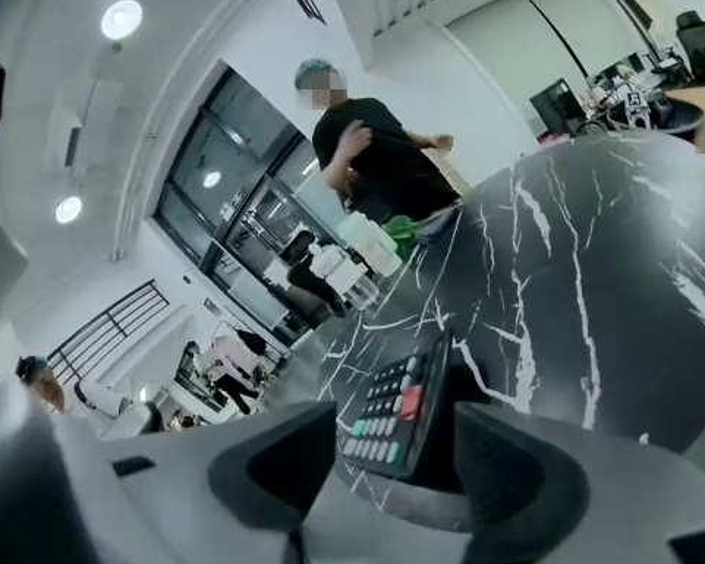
### What is the distance between the camera and point column 587, row 327? Report lengths in mm. A rough figure will do. Number only.
112

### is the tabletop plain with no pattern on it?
no, it has white veins

### How far apart, point to point, are point column 519, row 176 and the calculator located at column 396, row 415? Report lengths in mm. A rough figure will do. Number only.
581

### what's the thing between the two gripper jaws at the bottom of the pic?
It's a calculator with mostly grey keys.

### Quick one: depth of point column 480, row 296? Report lengths in mm. A rough figure will do. Number only.
250

### The calculator located at column 396, row 415 — depth? Report lengths in mm. A rough figure will do. Number only.
172

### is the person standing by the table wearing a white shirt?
no, the shirt is black

